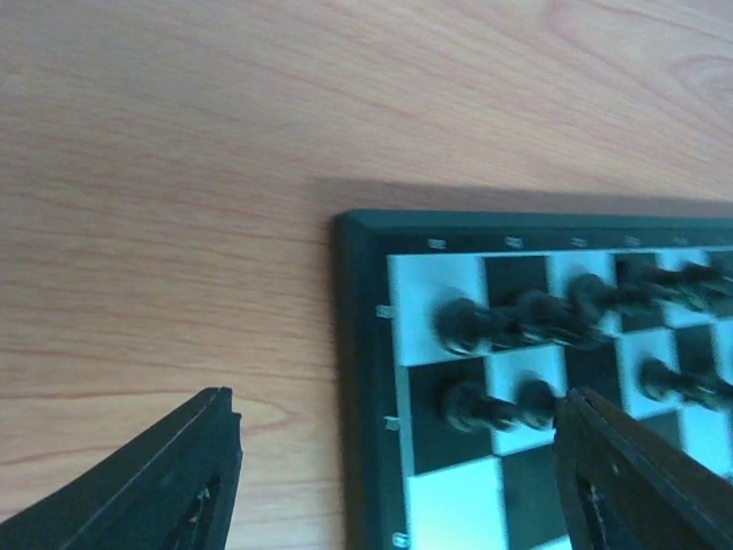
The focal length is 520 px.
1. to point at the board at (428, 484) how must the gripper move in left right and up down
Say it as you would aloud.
one centimetre right, then six centimetres down
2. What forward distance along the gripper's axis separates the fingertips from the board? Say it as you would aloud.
three centimetres
